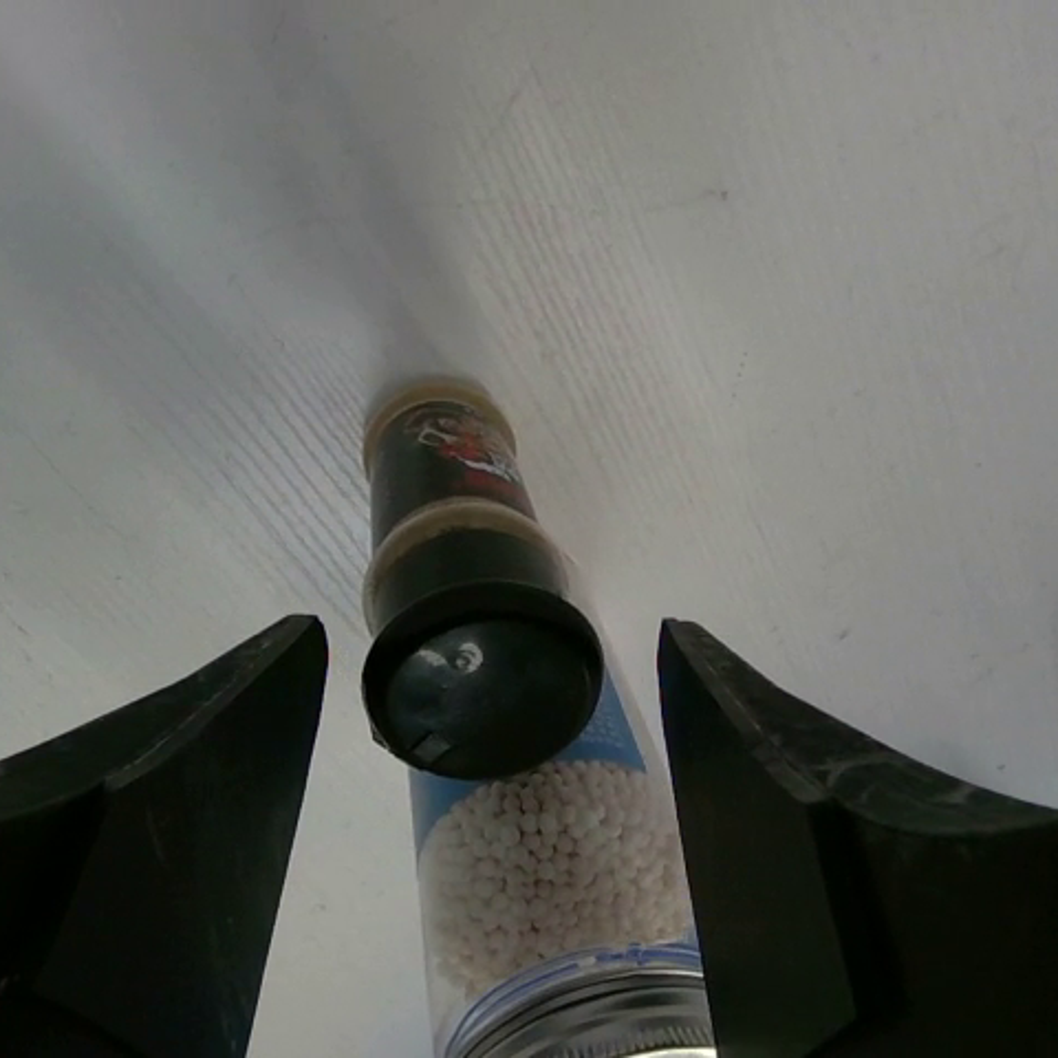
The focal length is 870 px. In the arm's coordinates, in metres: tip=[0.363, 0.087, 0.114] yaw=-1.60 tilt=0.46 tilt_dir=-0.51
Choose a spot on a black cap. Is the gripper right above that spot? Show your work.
Black cap: at (486, 693)
Where the gripper would land: (488, 634)
Error right in the image: about -0.003 m
Error up in the image: about -0.002 m
Image right, in the arm's axes = (cos(yaw), sin(yaw)) = (cos(-1.60), sin(-1.60)) = (-0.029, -1.000)
Image up, in the arm's axes = (-sin(yaw), cos(yaw)) = (1.000, -0.029)
Move = error right * image right + error up * image up = -0.003 * (-0.029, -1.000) + (-0.002) * (1.000, -0.029) = (-0.002, 0.003) m
Target = tip + move = (0.363, 0.087) + (-0.002, 0.003) = (0.361, 0.090) m
Distance to move = sqrt((-0.002)^2 + 0.003^2) = 0.004 m
Lined up (within 0.02 m)? 0.004 < 0.02, so yes
